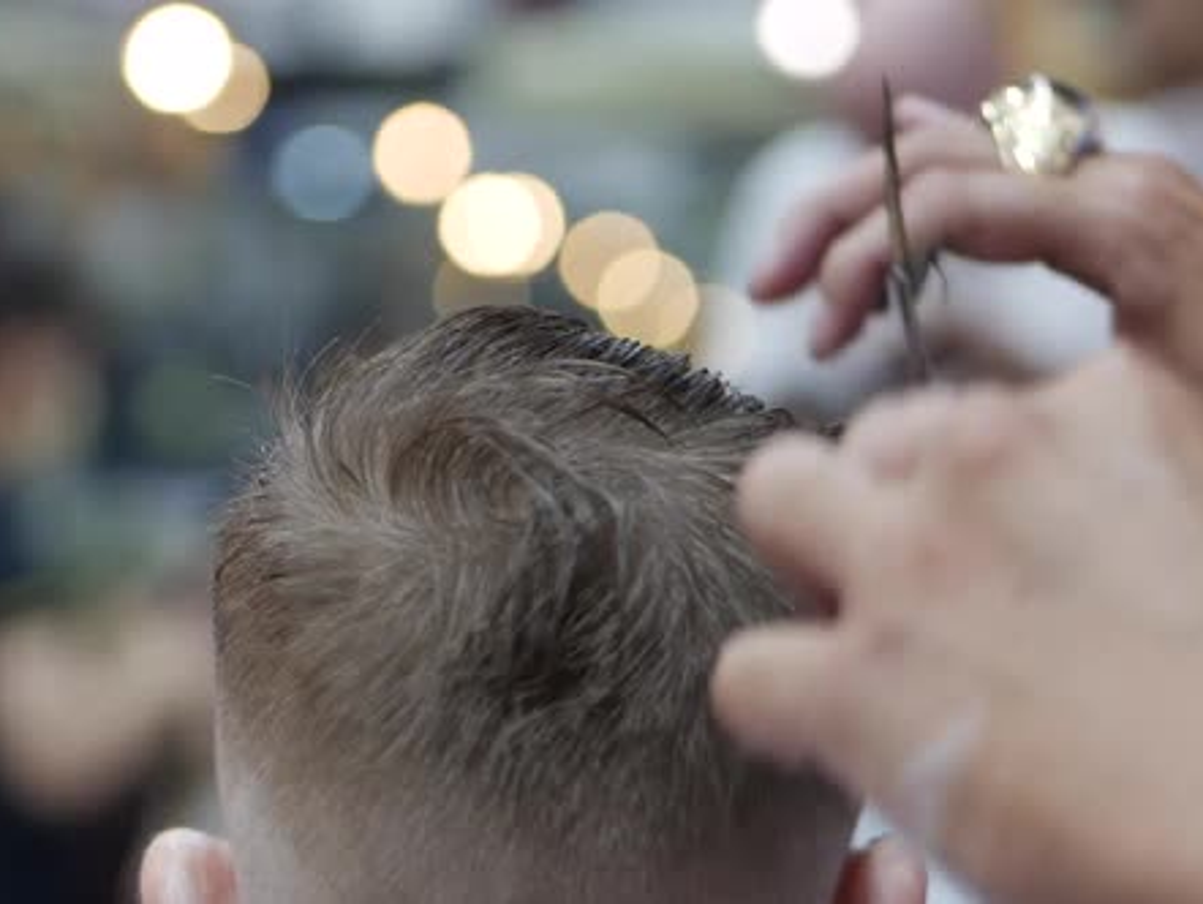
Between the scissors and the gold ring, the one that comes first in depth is the scissors.
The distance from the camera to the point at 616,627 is 0.558 meters.
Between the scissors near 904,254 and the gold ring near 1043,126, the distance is 0.104 meters.
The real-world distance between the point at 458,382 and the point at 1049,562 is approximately 0.187 meters.
